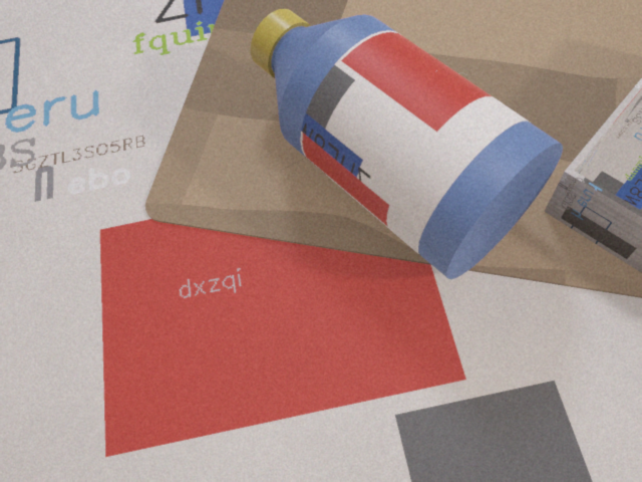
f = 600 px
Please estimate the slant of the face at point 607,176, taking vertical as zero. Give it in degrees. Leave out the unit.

90

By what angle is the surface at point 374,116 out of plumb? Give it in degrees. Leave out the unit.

61

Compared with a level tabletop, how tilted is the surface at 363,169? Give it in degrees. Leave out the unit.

64

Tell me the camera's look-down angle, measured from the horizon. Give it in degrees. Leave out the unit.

63

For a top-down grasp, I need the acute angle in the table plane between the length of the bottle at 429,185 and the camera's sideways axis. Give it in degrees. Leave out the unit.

47

